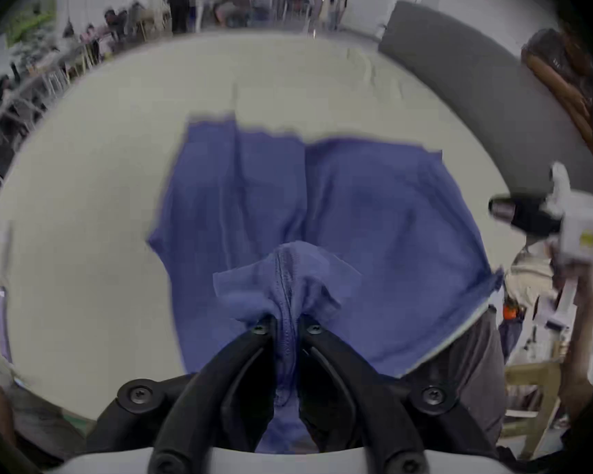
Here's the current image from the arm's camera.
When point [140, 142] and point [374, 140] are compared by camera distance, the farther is point [374, 140].
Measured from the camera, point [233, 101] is 31.1 centimeters away.
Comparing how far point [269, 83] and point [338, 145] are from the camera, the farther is point [269, 83].
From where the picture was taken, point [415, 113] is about 45.9 centimeters away.
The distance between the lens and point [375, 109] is 39.3 centimeters.
